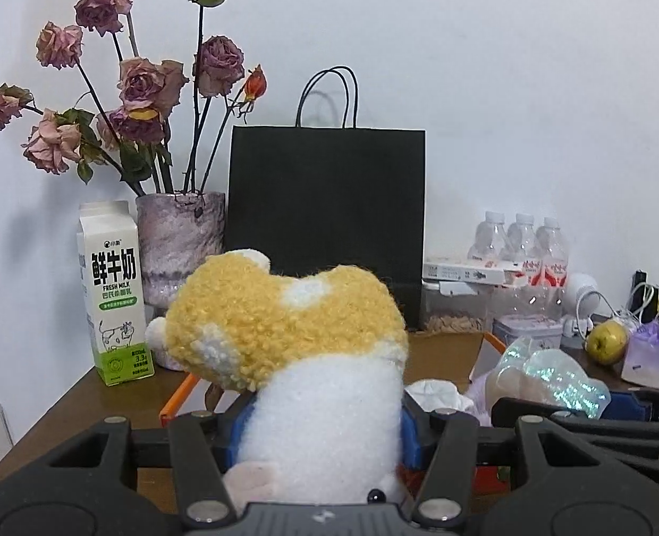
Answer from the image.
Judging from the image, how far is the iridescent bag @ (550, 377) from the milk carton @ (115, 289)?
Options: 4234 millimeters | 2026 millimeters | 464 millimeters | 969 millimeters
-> 464 millimeters
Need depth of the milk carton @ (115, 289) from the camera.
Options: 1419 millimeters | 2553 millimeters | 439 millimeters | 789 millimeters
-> 439 millimeters
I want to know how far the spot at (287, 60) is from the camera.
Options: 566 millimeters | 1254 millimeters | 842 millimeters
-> 566 millimeters
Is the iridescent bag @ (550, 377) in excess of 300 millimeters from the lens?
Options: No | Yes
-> No
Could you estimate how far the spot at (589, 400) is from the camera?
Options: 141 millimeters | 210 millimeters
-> 141 millimeters
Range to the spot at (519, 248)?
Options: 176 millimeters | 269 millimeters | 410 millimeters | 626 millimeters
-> 626 millimeters
